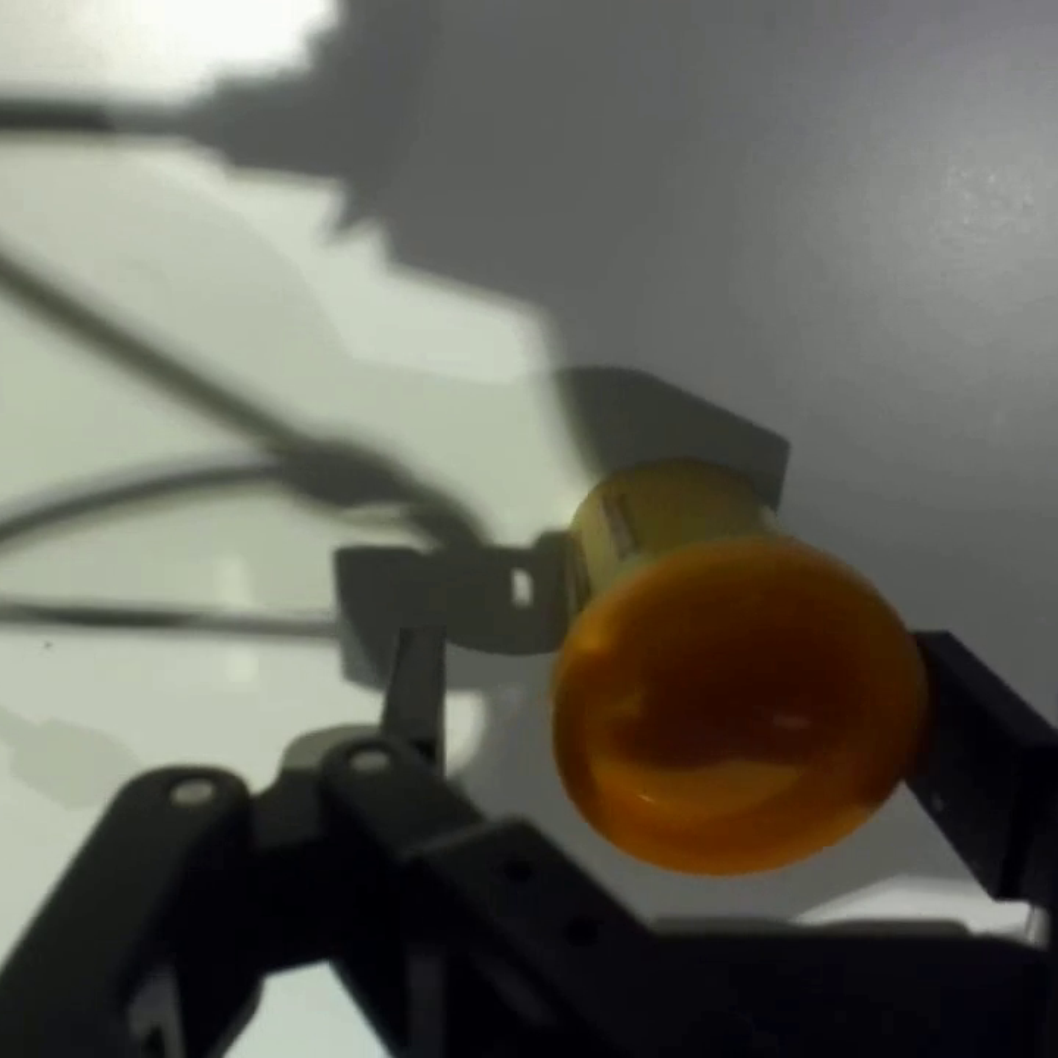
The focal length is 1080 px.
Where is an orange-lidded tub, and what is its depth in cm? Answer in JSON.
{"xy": [738, 706], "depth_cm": 14.7}
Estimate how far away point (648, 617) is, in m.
0.14
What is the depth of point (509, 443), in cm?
18.7
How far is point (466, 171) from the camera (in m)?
0.17
